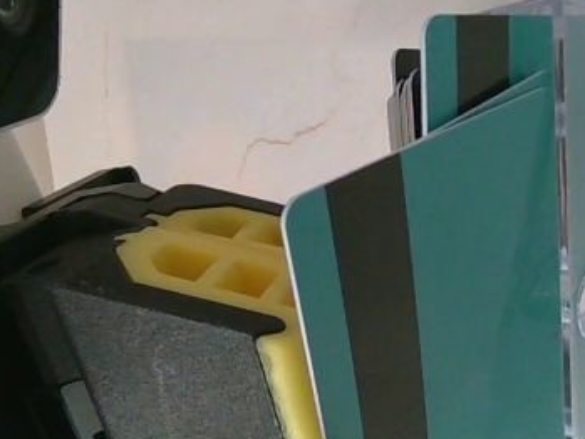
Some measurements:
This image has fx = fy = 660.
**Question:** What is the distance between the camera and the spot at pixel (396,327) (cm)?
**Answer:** Around 9.6 centimeters

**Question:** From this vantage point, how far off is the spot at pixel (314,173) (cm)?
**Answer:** Around 32.2 centimeters

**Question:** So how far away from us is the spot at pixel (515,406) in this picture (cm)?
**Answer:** Around 11.9 centimeters

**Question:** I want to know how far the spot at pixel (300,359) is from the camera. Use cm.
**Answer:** Around 9.2 centimeters

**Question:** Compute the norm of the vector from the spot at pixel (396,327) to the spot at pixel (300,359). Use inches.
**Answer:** Around 0.6 inches

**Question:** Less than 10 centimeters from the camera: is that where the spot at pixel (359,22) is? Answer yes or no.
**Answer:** No

